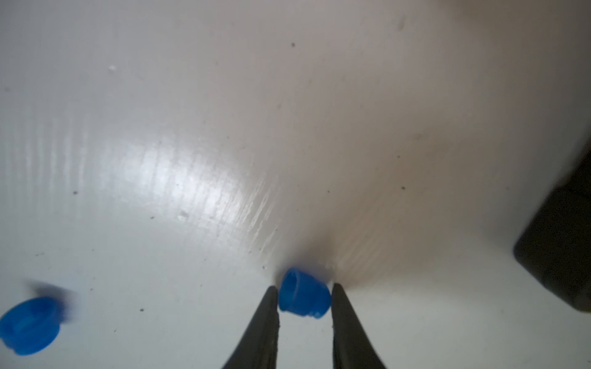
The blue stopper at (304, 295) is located 1.2 centimeters from the end effector's fingertips.
